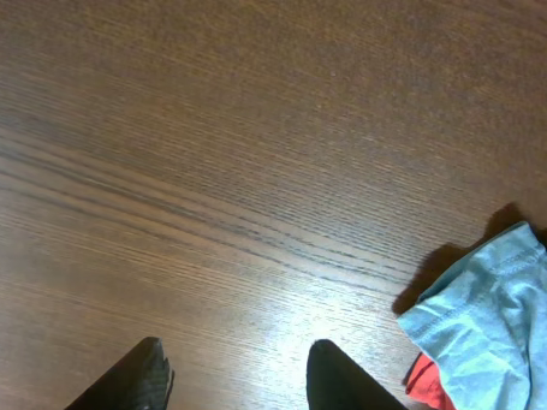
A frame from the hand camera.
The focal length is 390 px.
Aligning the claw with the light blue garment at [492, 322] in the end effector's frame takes 0.16 meters to the right and 0.09 meters down.
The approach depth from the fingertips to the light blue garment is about 0.12 meters.
